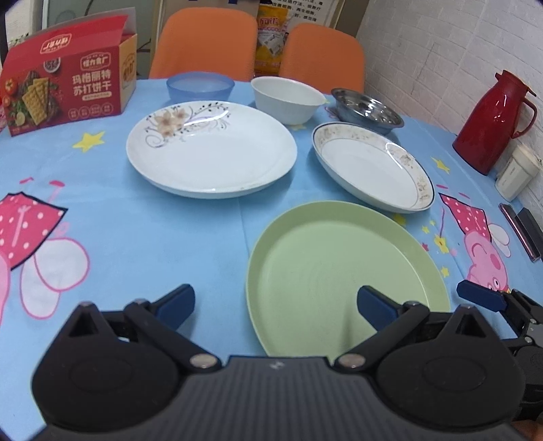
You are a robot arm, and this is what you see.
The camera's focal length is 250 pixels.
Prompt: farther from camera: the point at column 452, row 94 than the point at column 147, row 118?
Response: yep

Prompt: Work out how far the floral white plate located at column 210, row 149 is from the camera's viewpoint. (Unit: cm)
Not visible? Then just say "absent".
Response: approx. 26.6 centimetres

